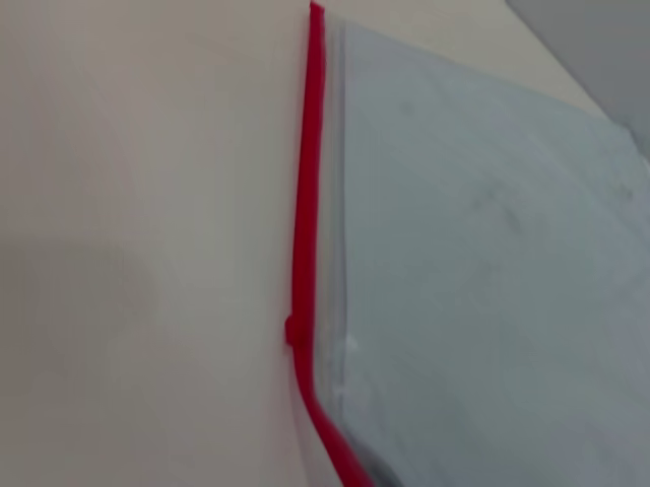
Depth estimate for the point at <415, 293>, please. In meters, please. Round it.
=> Approx. 0.29 m.
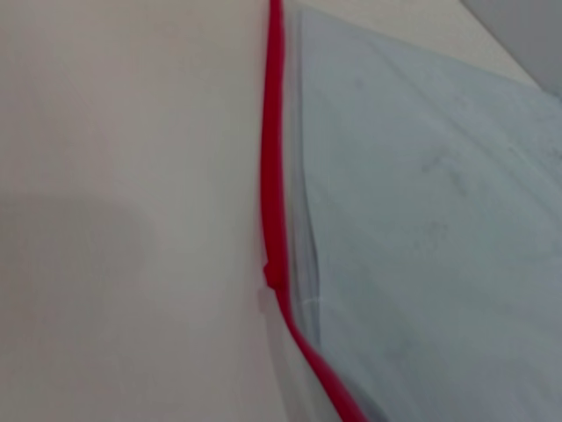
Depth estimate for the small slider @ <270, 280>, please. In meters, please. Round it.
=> Approx. 0.24 m.
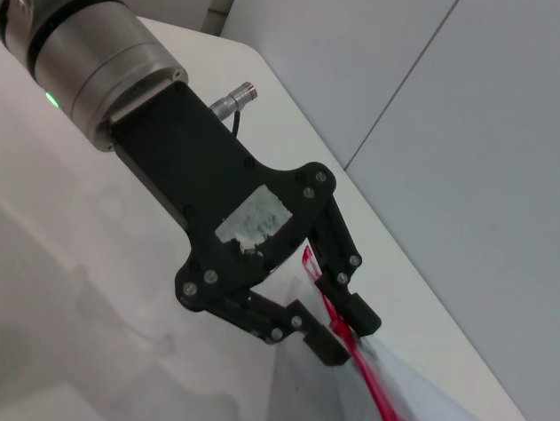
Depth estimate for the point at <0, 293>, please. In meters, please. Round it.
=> Approx. 0.30 m.
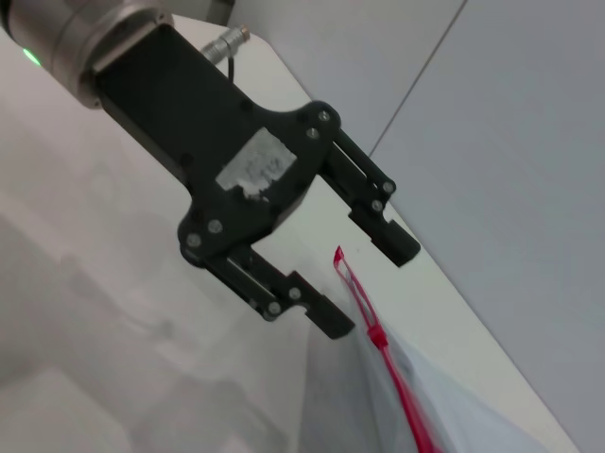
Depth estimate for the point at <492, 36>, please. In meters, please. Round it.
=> Approx. 0.50 m.
